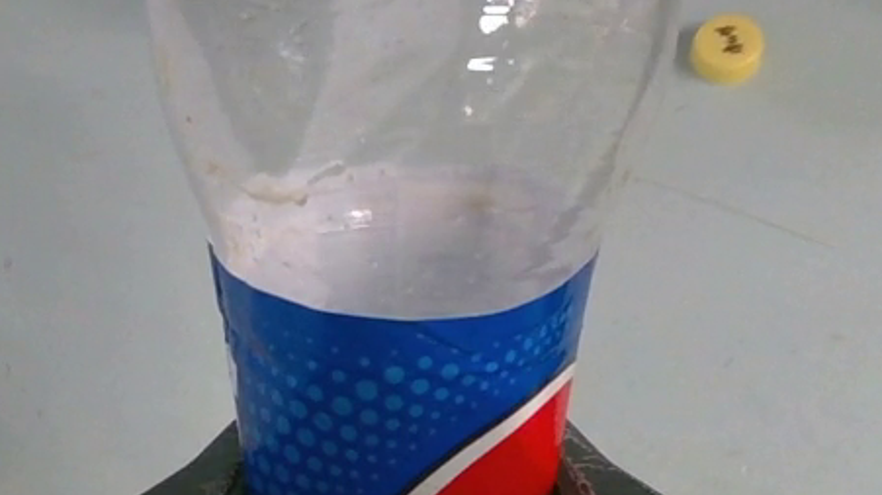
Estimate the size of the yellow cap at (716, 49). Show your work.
True span ~ 3.2 cm
Edges: (689, 49), (763, 49)
Span in pixels = 763 - 689 = 74 px
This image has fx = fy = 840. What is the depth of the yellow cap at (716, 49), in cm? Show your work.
Depth = focal length * true span / span in pixels = 840 * 3.2 / 74 = 36.3 cm
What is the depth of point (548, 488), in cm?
9.7
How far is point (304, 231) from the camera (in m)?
0.081
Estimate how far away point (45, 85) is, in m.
0.465
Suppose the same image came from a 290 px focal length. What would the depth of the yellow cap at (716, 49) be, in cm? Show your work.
Depth = focal length * true span / span in pixels = 290 * 3.2 / 74 = 12.5 cm
